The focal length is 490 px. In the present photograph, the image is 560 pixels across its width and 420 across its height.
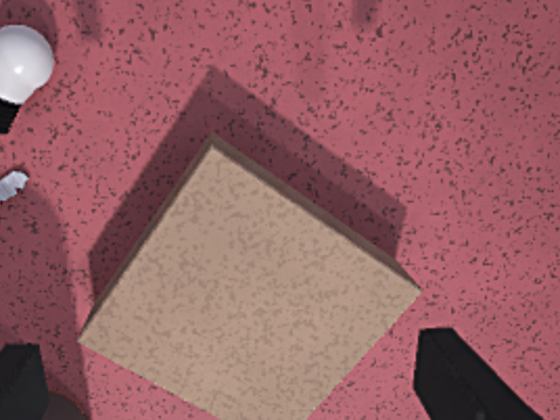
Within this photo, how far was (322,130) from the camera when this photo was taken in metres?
0.21

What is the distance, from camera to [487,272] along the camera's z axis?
23.9 cm

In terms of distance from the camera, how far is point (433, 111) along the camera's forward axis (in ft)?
0.69

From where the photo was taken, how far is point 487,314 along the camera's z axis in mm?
246

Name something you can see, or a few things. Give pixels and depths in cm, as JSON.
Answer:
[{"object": "box", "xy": [247, 297], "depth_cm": 19.1}, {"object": "bulb", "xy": [11, 76], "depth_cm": 16.4}]

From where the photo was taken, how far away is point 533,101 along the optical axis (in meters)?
0.22

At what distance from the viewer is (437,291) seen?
239mm

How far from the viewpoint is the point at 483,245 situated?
0.768 feet
